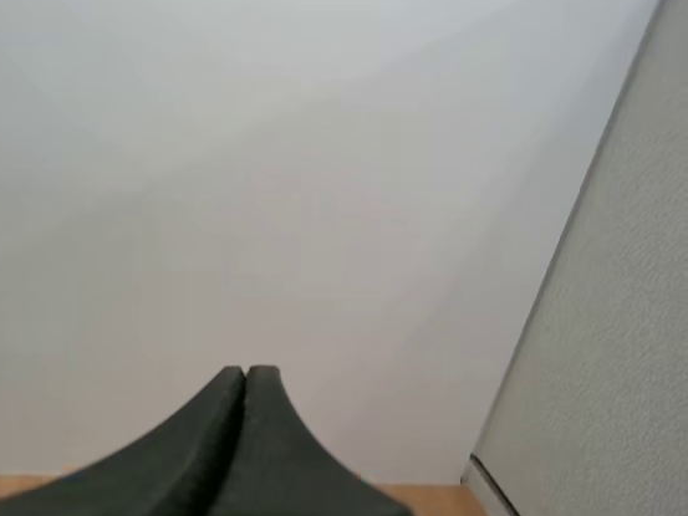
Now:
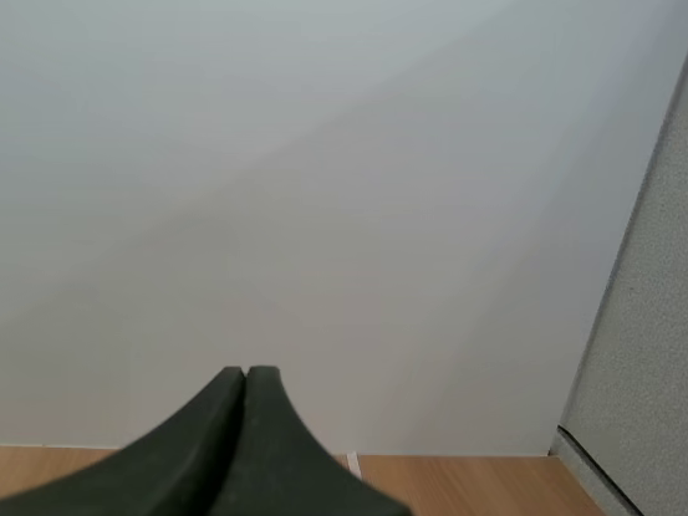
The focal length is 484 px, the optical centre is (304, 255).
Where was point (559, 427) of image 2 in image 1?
[471, 455]
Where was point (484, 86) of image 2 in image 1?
[425, 112]
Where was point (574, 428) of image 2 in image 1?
[485, 457]
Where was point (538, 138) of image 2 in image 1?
[473, 170]
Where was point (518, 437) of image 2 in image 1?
[432, 465]
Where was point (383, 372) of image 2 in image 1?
[302, 398]
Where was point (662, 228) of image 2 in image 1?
[581, 269]
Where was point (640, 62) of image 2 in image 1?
[572, 106]
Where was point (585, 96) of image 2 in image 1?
[520, 133]
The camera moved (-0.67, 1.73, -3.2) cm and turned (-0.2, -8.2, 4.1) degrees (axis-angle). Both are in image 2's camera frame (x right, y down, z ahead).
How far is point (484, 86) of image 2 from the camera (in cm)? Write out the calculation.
Same point in image 1: (425, 112)
Lens distortion: small
Corrected for the turn = (425, 112) rotated by (0.2, 8.2, -4.1) degrees = (491, 92)
Parallax in x = 491 - 484 = 7 px, too small to triangulate
Estimated depth ≈ 45.1 cm
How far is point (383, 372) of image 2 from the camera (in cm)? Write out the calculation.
Same point in image 1: (302, 398)
Lens distortion: small
Corrected for the turn = (302, 398) rotated by (0.2, 8.2, -4.1) degrees = (382, 395)
Parallax in y = 395 - 372 = 23 px
Pixels from centre = 395 - 255 = 140 px
Depth = (focal length * move down - pixels from centre * move ahead) / parallax = (484 * 1.73 - 140 * (-3.2)) / 23 = (837.32 - (-448)) / 23 = 1285.32 / 23 = 55.9 cm
